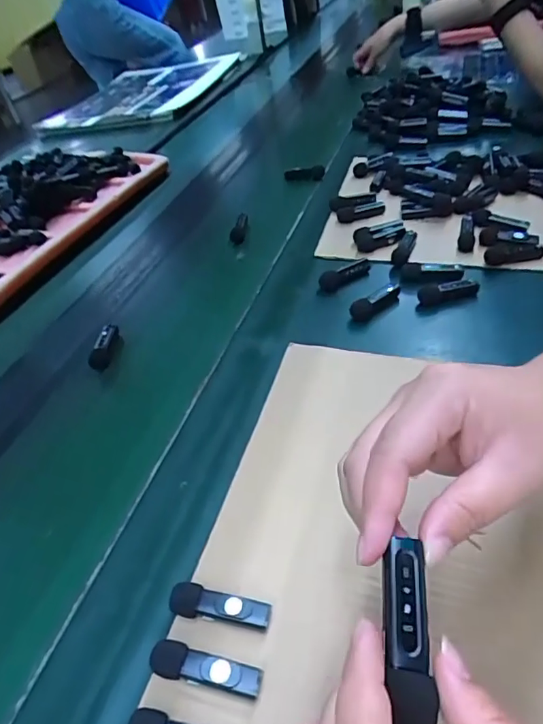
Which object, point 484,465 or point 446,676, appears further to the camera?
point 484,465

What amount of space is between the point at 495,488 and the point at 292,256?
1.437 feet

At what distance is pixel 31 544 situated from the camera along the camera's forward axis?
517 millimetres

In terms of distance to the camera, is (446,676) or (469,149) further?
(469,149)

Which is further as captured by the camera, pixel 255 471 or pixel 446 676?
pixel 255 471

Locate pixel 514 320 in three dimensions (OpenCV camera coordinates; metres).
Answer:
(0.259, -0.045, 0.523)

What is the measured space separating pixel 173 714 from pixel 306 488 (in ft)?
0.568

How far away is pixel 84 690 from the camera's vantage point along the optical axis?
29.5cm

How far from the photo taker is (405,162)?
2.267 feet

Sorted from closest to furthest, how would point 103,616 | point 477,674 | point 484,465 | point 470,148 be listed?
1. point 484,465
2. point 477,674
3. point 103,616
4. point 470,148

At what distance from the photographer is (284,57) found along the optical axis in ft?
5.013

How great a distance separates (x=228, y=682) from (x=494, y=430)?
20.0 cm

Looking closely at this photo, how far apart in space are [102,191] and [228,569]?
71.5 centimetres

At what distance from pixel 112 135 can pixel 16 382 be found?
0.838 m

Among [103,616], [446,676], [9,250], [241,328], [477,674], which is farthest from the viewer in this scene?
[9,250]

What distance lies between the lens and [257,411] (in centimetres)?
43.5

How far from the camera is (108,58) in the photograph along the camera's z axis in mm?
2022

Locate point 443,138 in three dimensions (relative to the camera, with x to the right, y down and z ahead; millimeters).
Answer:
(278, -361, 794)

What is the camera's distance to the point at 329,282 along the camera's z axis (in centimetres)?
55.0

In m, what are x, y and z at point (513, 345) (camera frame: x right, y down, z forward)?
(0.263, -0.018, 0.534)

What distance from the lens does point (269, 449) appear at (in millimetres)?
414

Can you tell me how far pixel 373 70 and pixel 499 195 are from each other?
742 mm

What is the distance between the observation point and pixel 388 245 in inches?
23.20
